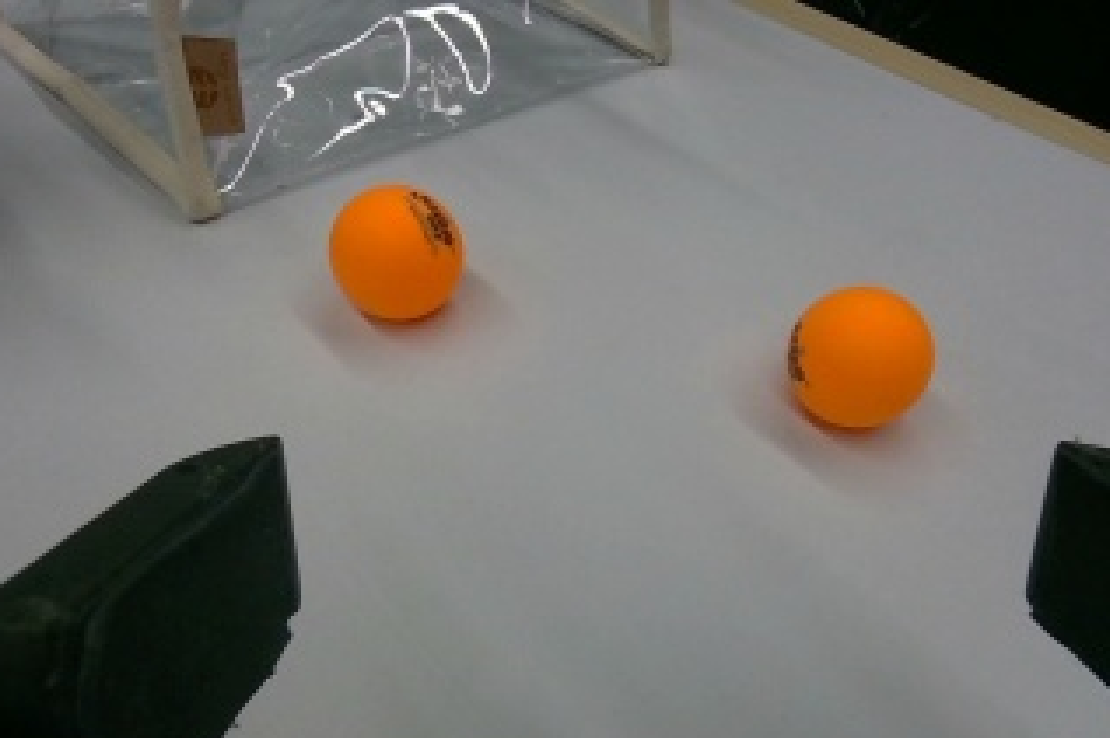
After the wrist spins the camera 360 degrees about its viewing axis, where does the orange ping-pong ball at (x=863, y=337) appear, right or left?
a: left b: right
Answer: b
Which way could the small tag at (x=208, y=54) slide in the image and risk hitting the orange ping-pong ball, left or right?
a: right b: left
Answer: a
